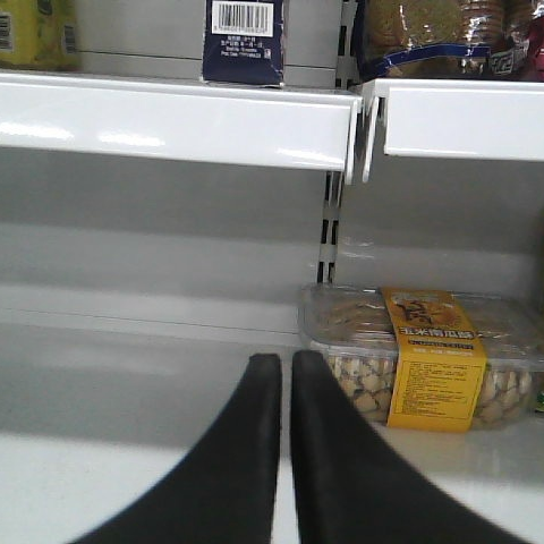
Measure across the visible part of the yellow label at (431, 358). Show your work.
True size: about 7.0 cm
Edges: (399, 360), (485, 357)
Size in the image = sqrt((485 - 399)^2 + (360 - 357)^2) = 86 px
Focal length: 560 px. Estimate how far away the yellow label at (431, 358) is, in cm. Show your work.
Depth = focal length * true size / size in the image = 560 * 7.0 / 86 = 45.6 cm
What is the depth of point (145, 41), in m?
0.573
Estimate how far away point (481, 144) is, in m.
0.225
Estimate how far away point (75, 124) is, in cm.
24.9
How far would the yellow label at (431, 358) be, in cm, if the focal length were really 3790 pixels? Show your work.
Depth = focal length * true size / size in the image = 3790 * 7.0 / 86 = 308.5 cm
